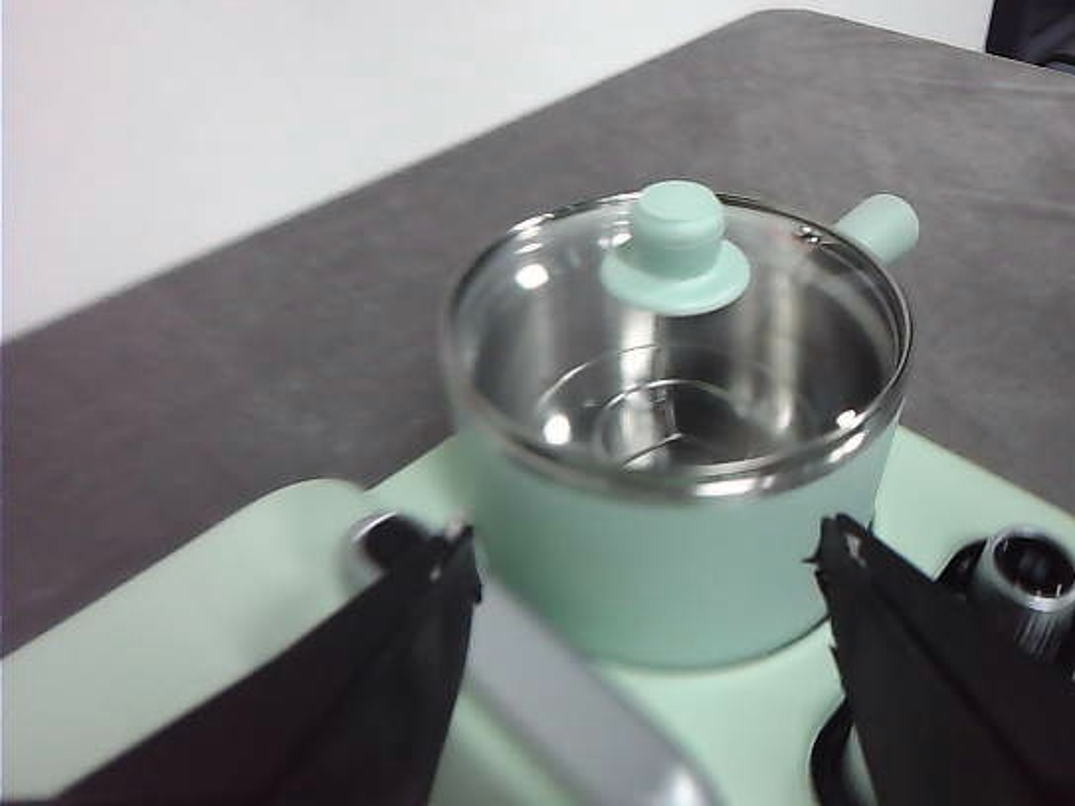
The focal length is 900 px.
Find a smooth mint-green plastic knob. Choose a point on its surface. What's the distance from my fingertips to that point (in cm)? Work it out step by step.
Where the fingertips would meet: pixel (655, 547), depth ≈ 12.3 cm
Smooth mint-green plastic knob: pixel (676, 270), depth ≈ 28.5 cm
Forward = object depth - fingertip depth = 28.5 - 12.3 = 16.2 cm
Right of the fingertips ≈ 0.8 cm
Down from the fingertips ≈ -4.9 cm
Total distance = √(forward² + right² + down²) = √(16.2² + 0.8² + (-4.9)²) = 16.9 cm
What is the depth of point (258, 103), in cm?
60.2
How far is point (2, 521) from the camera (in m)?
0.429
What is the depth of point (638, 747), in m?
0.206
